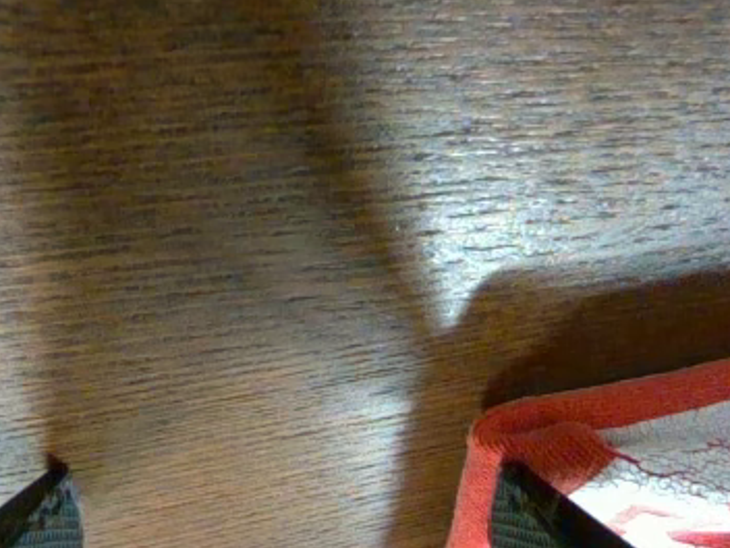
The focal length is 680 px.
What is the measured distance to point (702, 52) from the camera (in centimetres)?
8.0

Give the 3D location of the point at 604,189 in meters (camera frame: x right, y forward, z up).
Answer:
(0.030, 0.089, 0.011)

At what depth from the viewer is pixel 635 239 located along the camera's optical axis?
9.7 cm

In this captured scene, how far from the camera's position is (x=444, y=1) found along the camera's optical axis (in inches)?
2.63

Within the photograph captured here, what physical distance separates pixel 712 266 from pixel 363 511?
0.071 meters

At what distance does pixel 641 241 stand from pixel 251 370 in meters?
0.057

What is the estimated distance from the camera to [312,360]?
0.095 m

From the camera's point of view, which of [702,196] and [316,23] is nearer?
[316,23]

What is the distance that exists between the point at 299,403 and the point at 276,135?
0.147 ft

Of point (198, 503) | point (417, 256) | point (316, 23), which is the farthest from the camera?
point (198, 503)

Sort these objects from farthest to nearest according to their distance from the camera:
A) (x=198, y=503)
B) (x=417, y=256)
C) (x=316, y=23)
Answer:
(x=198, y=503)
(x=417, y=256)
(x=316, y=23)

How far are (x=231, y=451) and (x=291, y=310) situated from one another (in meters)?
0.030

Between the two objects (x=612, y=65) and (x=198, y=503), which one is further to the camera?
(x=198, y=503)

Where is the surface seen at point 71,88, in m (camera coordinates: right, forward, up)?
(-0.028, 0.061, 0.018)

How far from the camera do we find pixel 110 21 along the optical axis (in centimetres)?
5.8

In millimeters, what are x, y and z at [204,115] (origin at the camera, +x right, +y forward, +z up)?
(-16, 67, 16)

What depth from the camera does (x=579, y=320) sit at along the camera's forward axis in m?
0.106

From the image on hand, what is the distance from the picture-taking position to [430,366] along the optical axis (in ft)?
0.337

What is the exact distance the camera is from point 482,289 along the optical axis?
95 millimetres

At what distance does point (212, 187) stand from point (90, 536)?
0.069m

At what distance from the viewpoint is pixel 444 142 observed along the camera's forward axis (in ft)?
0.254

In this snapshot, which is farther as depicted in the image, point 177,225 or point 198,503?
point 198,503

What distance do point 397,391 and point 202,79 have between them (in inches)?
2.29
